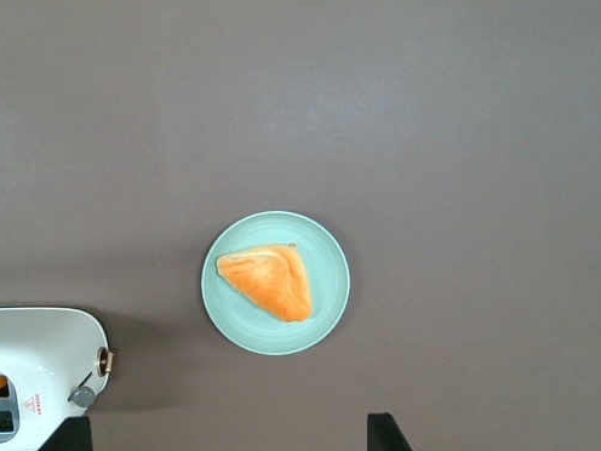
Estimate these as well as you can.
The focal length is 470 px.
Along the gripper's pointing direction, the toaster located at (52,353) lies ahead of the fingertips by 357 millimeters.
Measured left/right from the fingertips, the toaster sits 230 millimeters left.
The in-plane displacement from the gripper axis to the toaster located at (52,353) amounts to 230 millimeters left and 109 millimeters down.
